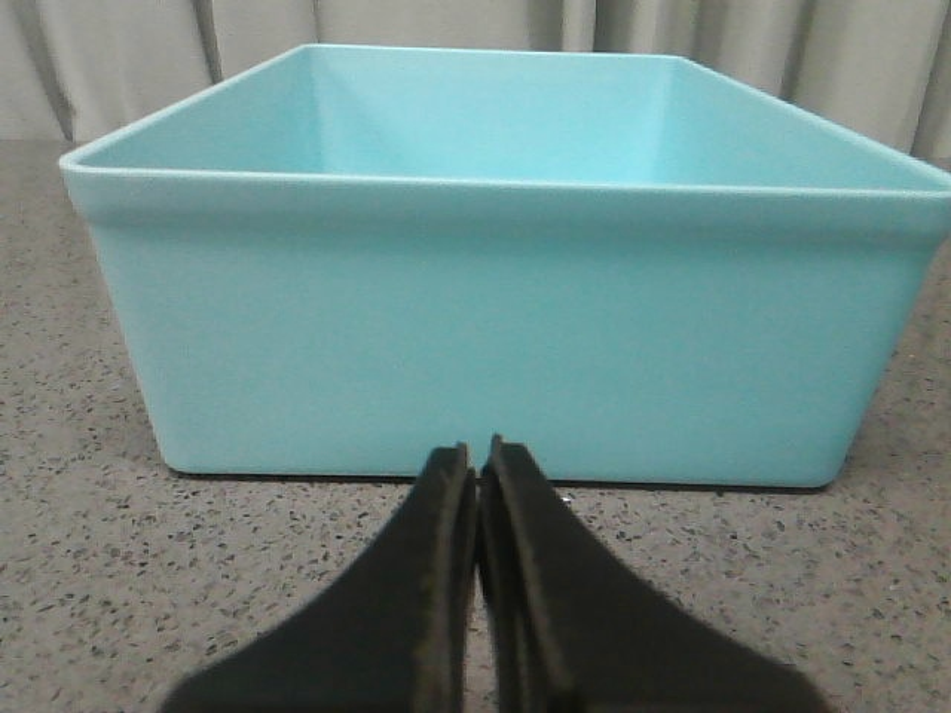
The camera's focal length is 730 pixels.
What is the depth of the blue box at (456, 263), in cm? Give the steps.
Real span ≈ 21.9 cm
Endpoints: (99, 255), (922, 274)
Span in pixels = √((922 - 99)² + (274 - 255)²) = 823 px
Distance = focal length × real span / span in pixels = 730 × 21.9 / 823 = 19.4 cm
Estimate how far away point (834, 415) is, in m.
0.220
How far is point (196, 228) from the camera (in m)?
0.188
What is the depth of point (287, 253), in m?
0.192
